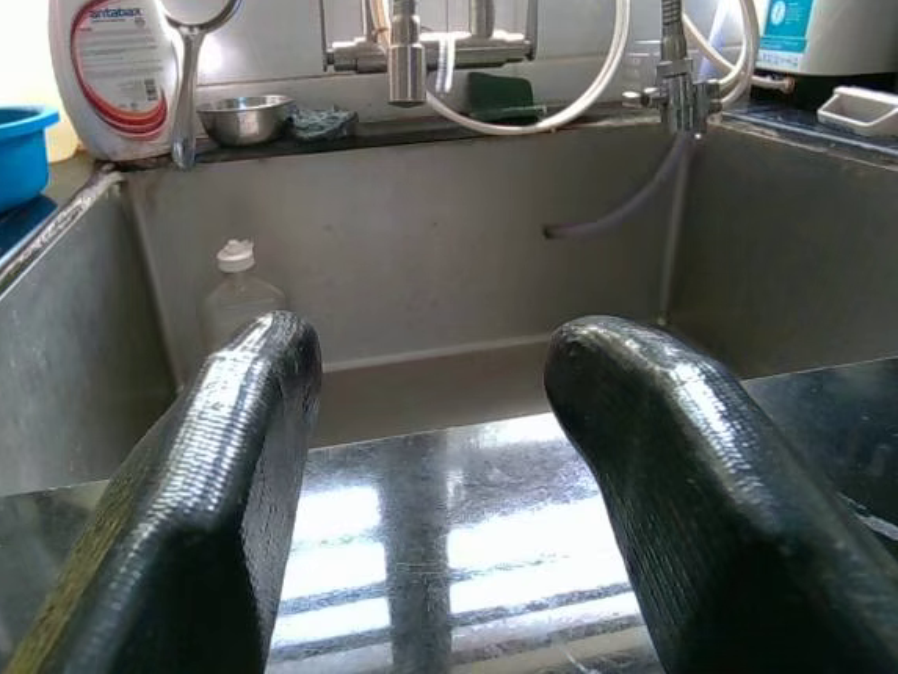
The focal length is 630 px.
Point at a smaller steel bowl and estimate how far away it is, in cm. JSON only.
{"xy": [242, 121], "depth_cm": 52.6}
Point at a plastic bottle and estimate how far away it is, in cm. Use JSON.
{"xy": [108, 35], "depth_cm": 48.3}
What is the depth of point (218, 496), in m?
0.058
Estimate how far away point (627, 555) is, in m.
0.081
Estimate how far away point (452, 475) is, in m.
0.155
